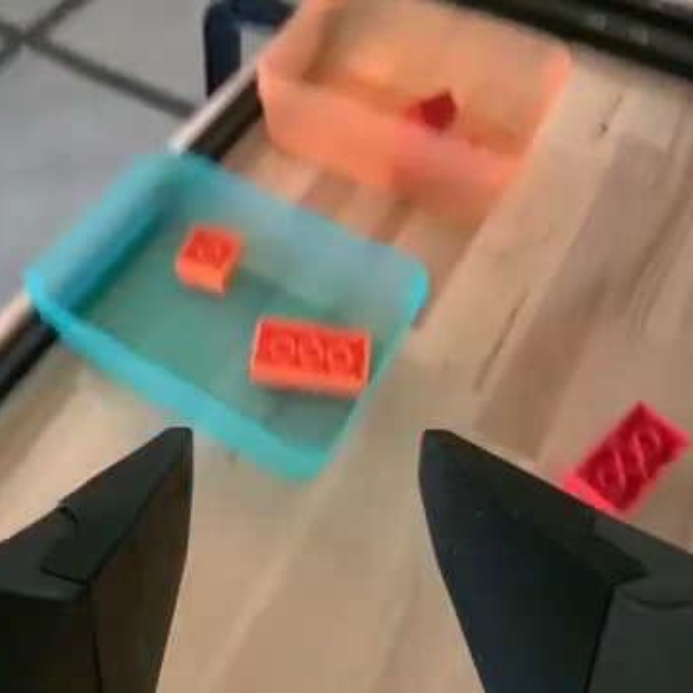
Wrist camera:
To extend this photo's scene beyond the gripper, continuing away from the red block near column 616, row 474, should I add canvas on the left or right edge? Left.
Turn this photo upside down. Is the gripper then to the left or right of the red block near column 616, row 474? Right.
